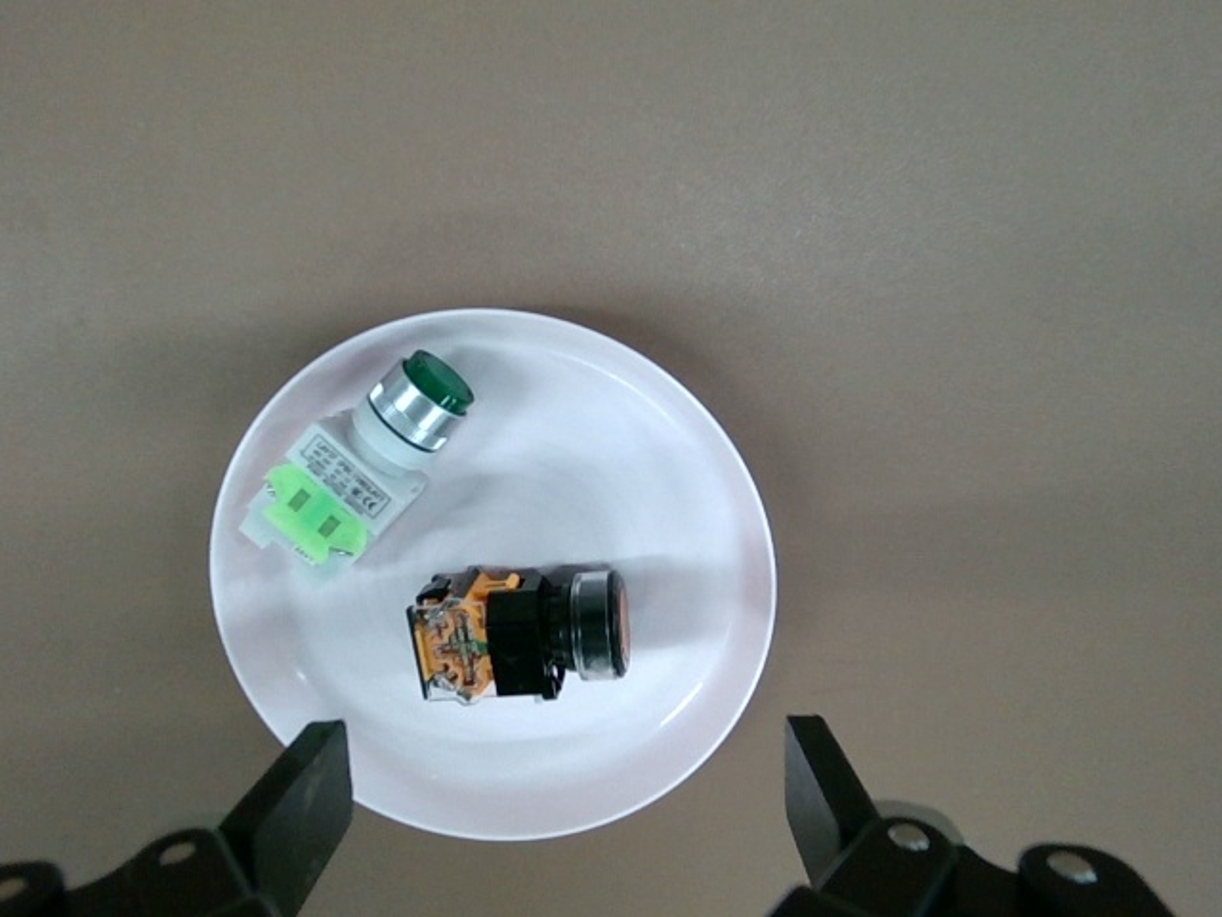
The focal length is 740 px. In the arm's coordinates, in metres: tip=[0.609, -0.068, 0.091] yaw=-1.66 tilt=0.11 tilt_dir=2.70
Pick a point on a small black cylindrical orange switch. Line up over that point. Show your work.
Small black cylindrical orange switch: at (512, 640)
Going straight down, the gripper lands at: (586, 606)
Offset right in the image ≈ -0.023 m
Offset up in the image ≈ -0.010 m
Image right, in the arm's axes = (cos(yaw), sin(yaw)) = (cos(-1.66), sin(-1.66)) = (-0.089, -0.996)
Image up, in the arm's axes = (-sin(yaw), cos(yaw)) = (0.996, -0.089)
Move = offset right × image right + offset up × image up = -0.023 × (-0.089, -0.996) + (-0.010) × (0.996, -0.089) = (-0.008, 0.024) m
Goal = tip + move = (0.609, -0.068) + (-0.008, 0.024) = (0.601, -0.044) m
Length of the move = √((-0.008)² + 0.024²) = 0.025 m
Lined up to begin with (within 0.02 m)? 0.025 ≥ 0.02, so no
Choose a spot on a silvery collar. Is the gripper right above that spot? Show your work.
Silvery collar: at (415, 407)
Going straight down, the gripper lands at: (586, 606)
Offset right in the image ≈ -0.050 m
Offset up in the image ≈ 0.063 m
Image right, in the arm's axes = (cos(yaw), sin(yaw)) = (cos(-1.66), sin(-1.66)) = (-0.089, -0.996)
Image up, in the arm's axes = (-sin(yaw), cos(yaw)) = (0.996, -0.089)
Move = offset right × image right + offset up × image up = -0.050 × (-0.089, -0.996) + 0.063 × (0.996, -0.089) = (0.067, 0.044) m
Goal = tip + move = (0.609, -0.068) + (0.067, 0.044) = (0.676, -0.024) m
Length of the move = √(0.067² + 0.044²) = 0.080 m
Lined up (within 0.02 m)? 0.080 ≥ 0.02, so no
